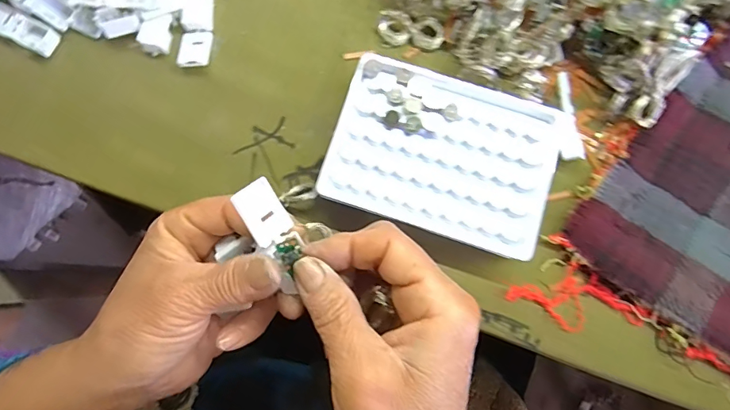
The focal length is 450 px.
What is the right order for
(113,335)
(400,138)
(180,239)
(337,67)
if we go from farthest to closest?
(337,67) > (400,138) > (180,239) > (113,335)

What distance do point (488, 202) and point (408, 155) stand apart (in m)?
0.055

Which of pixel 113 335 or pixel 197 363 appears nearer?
pixel 113 335

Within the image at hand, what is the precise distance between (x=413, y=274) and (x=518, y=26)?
190 millimetres

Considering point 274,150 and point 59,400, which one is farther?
point 274,150

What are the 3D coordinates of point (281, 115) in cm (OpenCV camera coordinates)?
(-5.7, -6.0, 29.9)

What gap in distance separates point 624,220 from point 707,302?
6.6cm

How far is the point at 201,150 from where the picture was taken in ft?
0.963

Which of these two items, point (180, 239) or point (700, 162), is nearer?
point (180, 239)

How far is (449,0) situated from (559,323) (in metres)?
0.215

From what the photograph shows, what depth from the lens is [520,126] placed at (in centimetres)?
28.2

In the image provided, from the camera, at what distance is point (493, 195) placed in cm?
27.3

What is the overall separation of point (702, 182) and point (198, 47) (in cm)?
33.3

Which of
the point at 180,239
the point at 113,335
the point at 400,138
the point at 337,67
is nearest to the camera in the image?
the point at 113,335

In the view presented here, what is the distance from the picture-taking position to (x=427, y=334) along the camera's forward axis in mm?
182

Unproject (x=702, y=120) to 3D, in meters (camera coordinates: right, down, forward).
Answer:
(0.212, -0.053, 0.291)

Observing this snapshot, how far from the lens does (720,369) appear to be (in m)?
0.279

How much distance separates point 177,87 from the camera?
29.7 cm

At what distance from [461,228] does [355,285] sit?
8.3 cm

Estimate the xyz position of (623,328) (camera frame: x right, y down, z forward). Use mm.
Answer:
(158, 76, 286)

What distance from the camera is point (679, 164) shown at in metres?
0.286

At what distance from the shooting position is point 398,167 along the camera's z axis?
0.273 m

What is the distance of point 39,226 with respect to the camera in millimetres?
960
